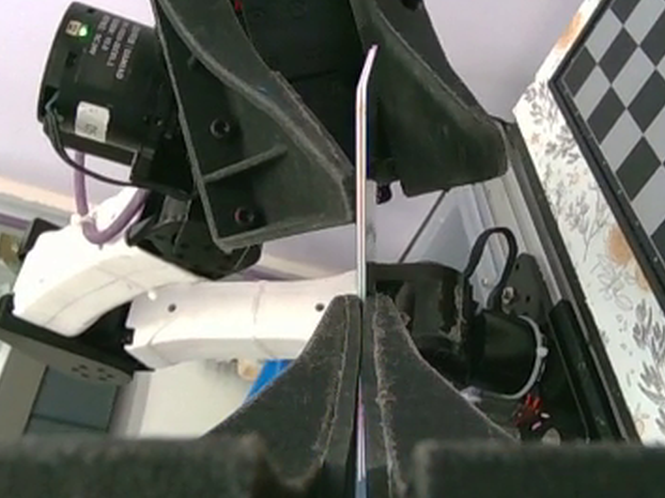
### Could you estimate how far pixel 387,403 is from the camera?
Roughly 8.9 cm.

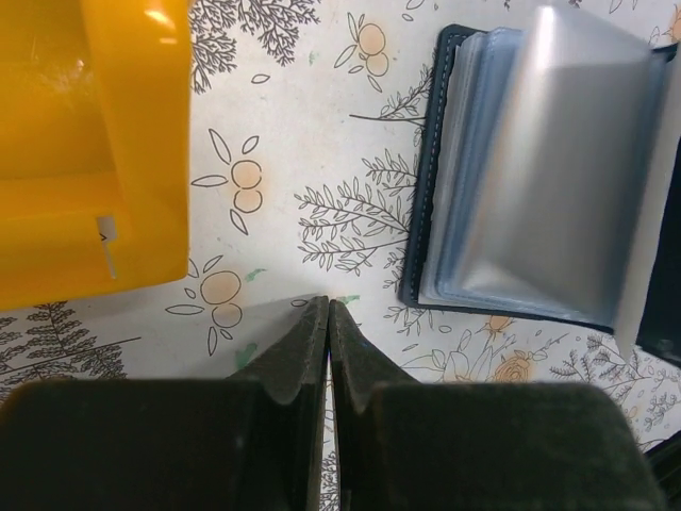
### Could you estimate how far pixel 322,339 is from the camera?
Roughly 10.6 cm.

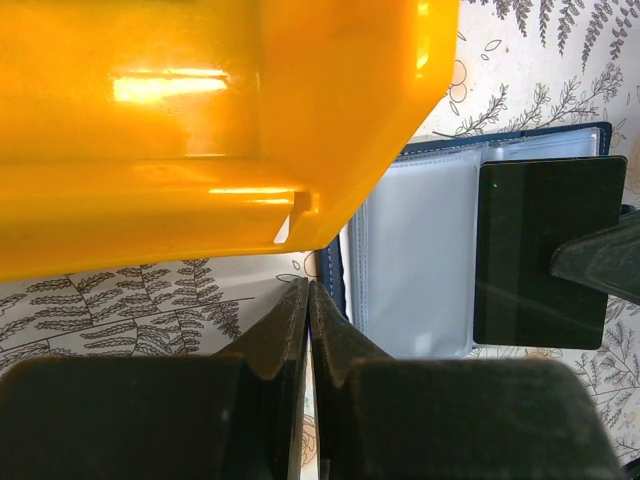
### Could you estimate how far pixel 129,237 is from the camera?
Roughly 8.6 cm.

